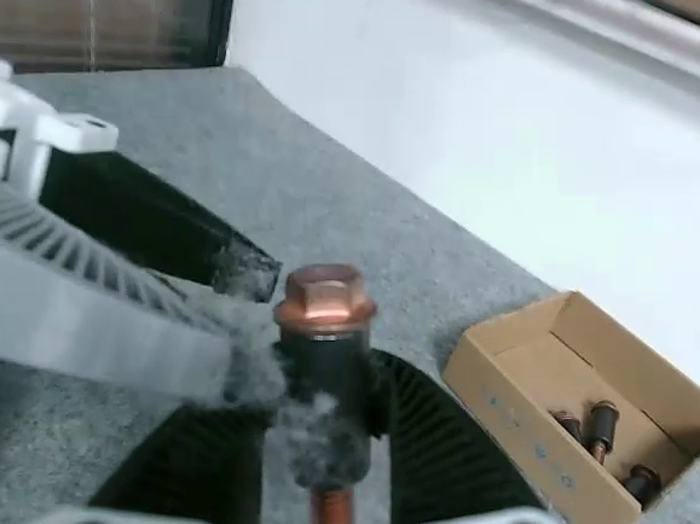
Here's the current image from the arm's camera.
<question>What's the z-distance of the surface at (350, 62) from the camera?
(A) 27 in
(B) 16 in
(C) 46 in
(D) 77 in</question>
<answer>(A)</answer>
<question>Given the surface at (320, 219) and the surface at (686, 74), return the one closer to the camera.
(A) the surface at (320, 219)
(B) the surface at (686, 74)</question>
<answer>(B)</answer>
<question>What depth would a depth sensor at the camera report for the surface at (109, 214)?
(A) 6 in
(B) 10 in</question>
<answer>(A)</answer>
